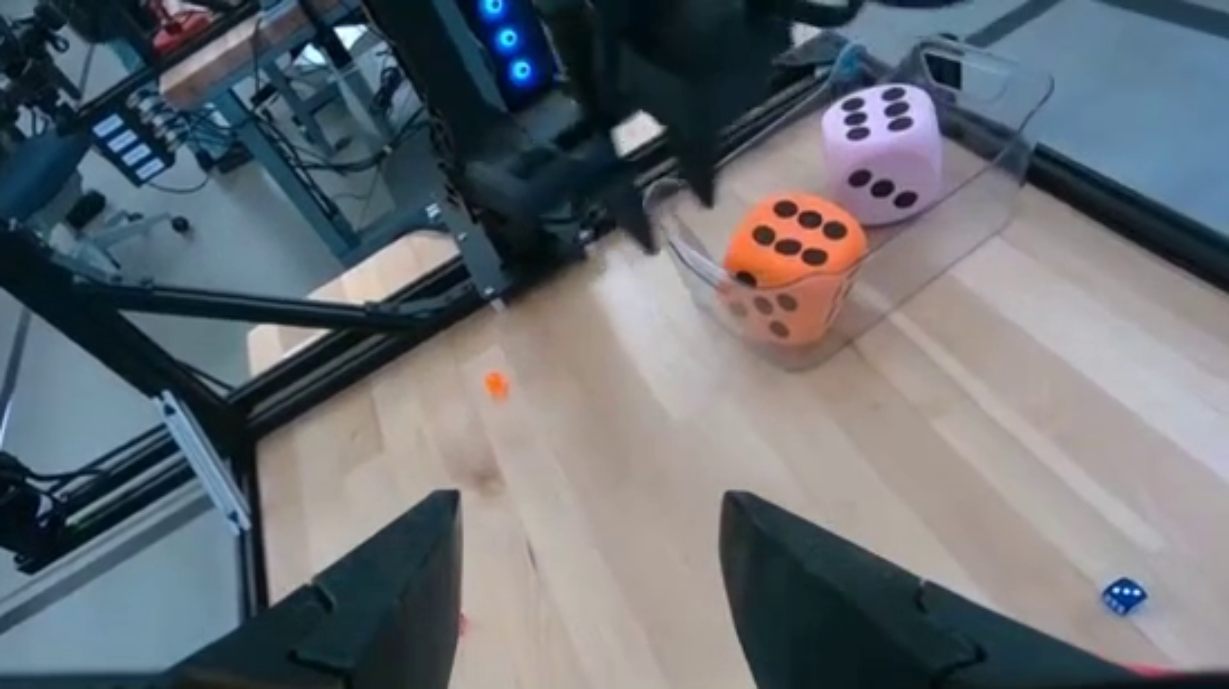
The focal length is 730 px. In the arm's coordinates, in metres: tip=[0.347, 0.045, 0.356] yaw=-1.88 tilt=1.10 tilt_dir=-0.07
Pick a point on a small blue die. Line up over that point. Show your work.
Small blue die: at (1124, 593)
Going straight down, the gripper lands: below the image
Error right in the image ≈ 0.167 m
Error up in the image ≈ 0.108 m
Image right, in the arm's axes = (cos(yaw), sin(yaw)) = (cos(-1.88), sin(-1.88)) = (-0.304, -0.953)
Image up, in the arm's axes = (-sin(yaw), cos(yaw)) = (0.953, -0.304)
Move = error right × image right + error up × image up = 0.167 × (-0.304, -0.953) + 0.108 × (0.953, -0.304) = (0.052, -0.192) m
New position = tip + move = (0.347, 0.045) + (0.052, -0.192) = (0.399, -0.147) m
Distance to move = √(0.052² + (-0.192)²) = 0.199 m
Lined up to begin with (within 0.02 m)? 0.199 ≥ 0.02, so no
